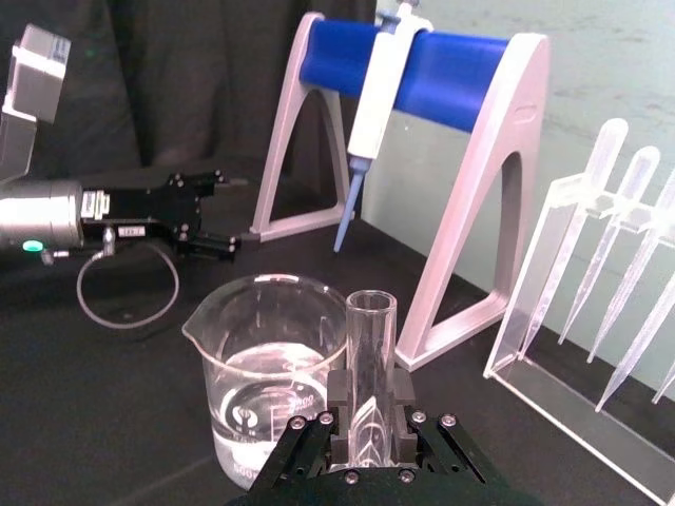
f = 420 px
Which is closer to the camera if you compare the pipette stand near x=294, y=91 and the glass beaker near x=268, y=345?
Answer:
the glass beaker
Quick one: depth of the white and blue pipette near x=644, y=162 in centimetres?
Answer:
approx. 25.3 centimetres
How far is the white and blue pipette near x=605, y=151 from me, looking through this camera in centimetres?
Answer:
approx. 26.9 centimetres
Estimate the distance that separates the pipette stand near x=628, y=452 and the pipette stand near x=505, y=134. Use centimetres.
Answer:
approx. 26.0 centimetres
